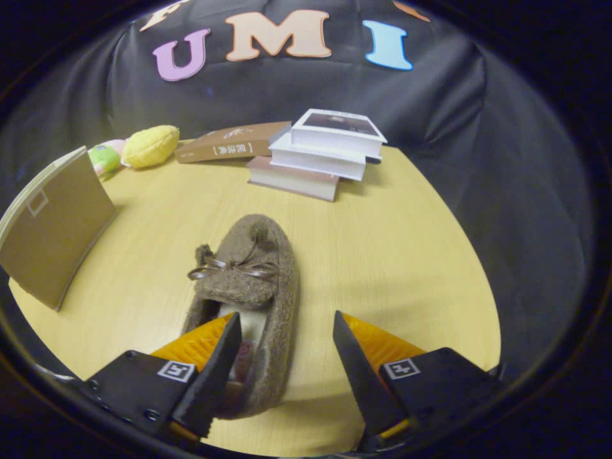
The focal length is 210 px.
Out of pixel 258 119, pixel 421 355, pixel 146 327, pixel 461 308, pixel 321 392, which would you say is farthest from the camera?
pixel 258 119

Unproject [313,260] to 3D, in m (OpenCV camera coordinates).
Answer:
(0.011, 0.045, 0.266)

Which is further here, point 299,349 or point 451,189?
point 451,189

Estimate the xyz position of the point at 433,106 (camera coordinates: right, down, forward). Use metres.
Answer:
(0.475, -0.520, 0.521)

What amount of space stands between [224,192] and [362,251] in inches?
10.38

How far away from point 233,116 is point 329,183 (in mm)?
620

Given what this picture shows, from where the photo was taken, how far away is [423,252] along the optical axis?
0.927 ft

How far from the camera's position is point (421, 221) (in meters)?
0.333

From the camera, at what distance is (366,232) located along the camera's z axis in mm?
307

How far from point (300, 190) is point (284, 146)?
97 mm

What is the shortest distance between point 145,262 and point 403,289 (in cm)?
36.5

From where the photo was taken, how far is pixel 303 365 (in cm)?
16.2

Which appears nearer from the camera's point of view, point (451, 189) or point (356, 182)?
point (356, 182)

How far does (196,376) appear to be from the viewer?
6.0cm

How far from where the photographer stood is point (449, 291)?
23.1cm

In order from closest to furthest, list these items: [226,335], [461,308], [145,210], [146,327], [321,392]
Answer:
[226,335], [321,392], [146,327], [461,308], [145,210]

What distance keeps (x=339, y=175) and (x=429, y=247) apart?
20.3 centimetres

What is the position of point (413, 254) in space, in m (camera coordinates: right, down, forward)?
(0.160, 0.040, 0.281)

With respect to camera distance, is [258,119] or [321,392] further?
[258,119]

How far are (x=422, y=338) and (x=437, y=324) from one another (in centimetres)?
3.3

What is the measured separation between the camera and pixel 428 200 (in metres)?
0.377

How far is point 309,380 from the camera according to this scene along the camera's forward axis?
0.149m

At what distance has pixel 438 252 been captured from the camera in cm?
28.5
